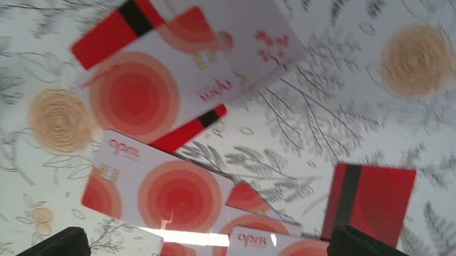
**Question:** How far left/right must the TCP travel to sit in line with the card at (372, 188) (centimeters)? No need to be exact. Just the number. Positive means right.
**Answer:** 10

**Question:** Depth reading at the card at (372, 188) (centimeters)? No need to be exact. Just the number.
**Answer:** 17

